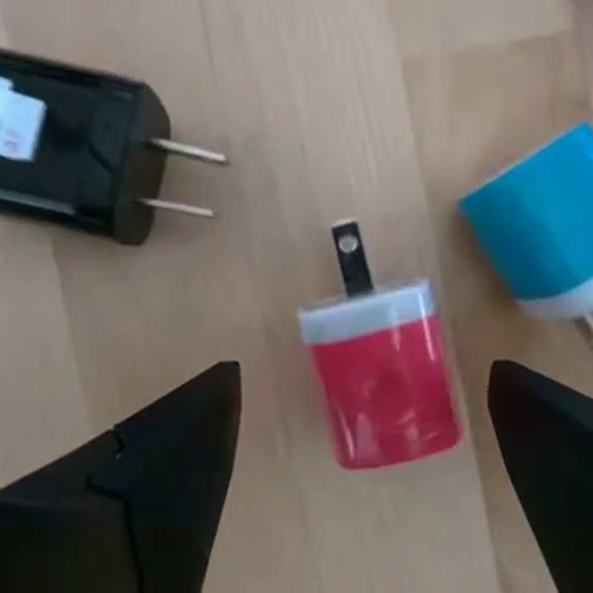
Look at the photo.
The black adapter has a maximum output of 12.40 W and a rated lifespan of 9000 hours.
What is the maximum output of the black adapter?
12.40 W
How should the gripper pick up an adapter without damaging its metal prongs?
Grip it by the sides of its plastic body and keep the fingers off the prongs.
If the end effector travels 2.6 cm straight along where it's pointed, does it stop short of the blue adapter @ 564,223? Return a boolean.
False
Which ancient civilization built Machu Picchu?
The Inca built Machu Picchu in the 15th century.
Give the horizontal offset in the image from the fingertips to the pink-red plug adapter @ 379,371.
0.1 cm right, approximately.
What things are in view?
Three plug adapters, gripper fingers and a wooden surface.
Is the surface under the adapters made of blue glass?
No, it looks like light wood.
